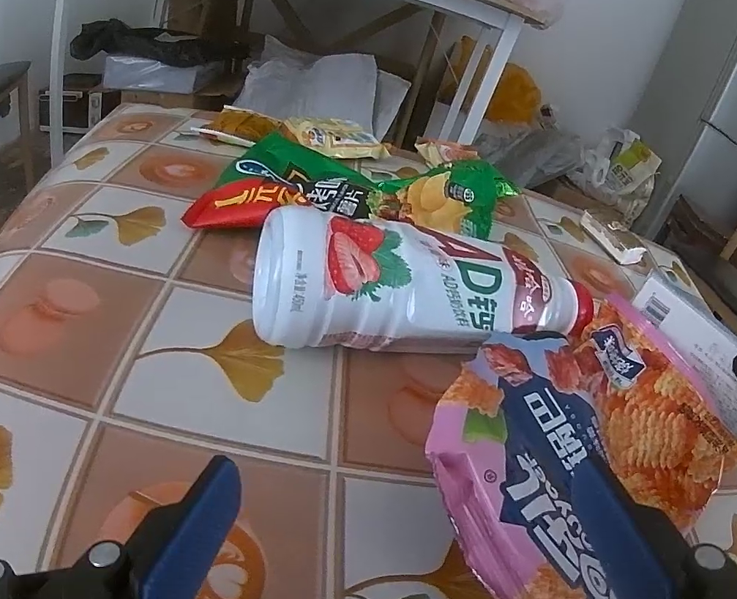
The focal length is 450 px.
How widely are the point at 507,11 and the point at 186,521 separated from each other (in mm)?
918

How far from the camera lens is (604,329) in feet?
0.794

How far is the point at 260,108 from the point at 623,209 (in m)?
1.373

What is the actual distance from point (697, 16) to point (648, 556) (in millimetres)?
2307

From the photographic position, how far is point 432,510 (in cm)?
16.4

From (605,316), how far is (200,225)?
0.838 feet

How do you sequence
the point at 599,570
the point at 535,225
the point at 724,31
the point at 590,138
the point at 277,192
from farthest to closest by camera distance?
the point at 590,138 > the point at 724,31 > the point at 535,225 > the point at 277,192 > the point at 599,570

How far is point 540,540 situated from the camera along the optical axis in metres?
0.125

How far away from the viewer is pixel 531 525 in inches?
5.09

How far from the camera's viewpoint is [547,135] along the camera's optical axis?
135.1 cm

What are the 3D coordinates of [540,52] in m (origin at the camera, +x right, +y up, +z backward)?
(0.747, 1.145, -1.728)

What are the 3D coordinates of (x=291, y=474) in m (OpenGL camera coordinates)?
(-0.030, -0.066, -0.162)

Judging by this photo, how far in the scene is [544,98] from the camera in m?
1.853

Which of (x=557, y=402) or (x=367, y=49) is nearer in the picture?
(x=557, y=402)

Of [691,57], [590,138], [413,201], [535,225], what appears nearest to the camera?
[413,201]

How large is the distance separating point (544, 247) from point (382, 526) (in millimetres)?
331

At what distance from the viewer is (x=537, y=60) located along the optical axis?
175.4cm

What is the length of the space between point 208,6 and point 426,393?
5.679ft

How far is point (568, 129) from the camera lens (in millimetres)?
1927

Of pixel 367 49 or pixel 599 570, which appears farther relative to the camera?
pixel 367 49

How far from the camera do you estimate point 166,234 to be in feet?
0.861

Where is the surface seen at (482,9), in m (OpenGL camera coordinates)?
(0.204, 0.564, -0.721)
